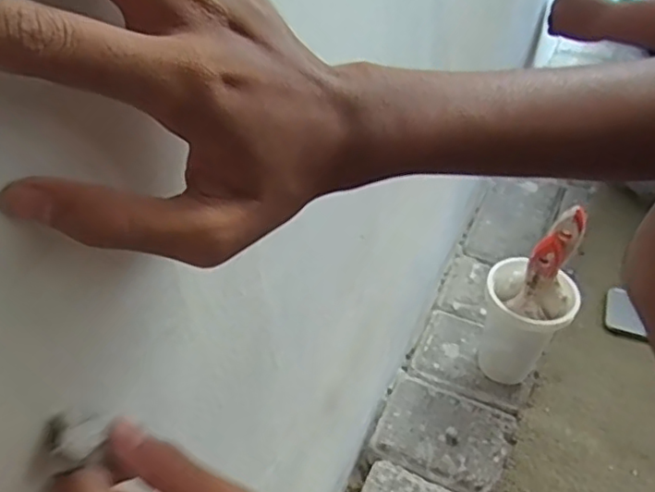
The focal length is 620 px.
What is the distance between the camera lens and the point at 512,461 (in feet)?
2.08

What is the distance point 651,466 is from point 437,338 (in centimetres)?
25.2

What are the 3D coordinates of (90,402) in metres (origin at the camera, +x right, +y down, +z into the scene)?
(-0.089, 0.059, 0.228)

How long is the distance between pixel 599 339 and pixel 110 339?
67.3 centimetres

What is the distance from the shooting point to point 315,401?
49.3 cm

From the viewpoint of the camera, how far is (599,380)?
717 mm

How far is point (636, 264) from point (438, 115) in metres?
0.16

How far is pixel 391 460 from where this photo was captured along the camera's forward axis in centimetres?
65.0

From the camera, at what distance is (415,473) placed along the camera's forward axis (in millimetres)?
638

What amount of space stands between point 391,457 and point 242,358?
0.36 m

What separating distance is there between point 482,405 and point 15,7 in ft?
2.13

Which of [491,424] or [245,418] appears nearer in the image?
[245,418]

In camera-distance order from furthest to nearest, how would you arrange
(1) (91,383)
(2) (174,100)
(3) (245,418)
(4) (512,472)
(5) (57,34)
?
(4) (512,472) → (3) (245,418) → (1) (91,383) → (2) (174,100) → (5) (57,34)

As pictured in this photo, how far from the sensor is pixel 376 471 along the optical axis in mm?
644

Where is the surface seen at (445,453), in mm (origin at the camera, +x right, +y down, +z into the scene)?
(122, 215, 646)

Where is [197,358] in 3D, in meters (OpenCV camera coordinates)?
(-0.063, 0.055, 0.298)

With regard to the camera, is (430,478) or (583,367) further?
(583,367)

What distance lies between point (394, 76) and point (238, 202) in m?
0.09

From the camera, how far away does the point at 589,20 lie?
3.510 ft

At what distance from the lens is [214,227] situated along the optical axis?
0.630ft

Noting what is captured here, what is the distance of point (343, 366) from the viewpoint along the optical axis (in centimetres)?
54.2

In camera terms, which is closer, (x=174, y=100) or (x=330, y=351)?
(x=174, y=100)

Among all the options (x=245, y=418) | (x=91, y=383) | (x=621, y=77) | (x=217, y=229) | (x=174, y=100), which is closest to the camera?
(x=174, y=100)
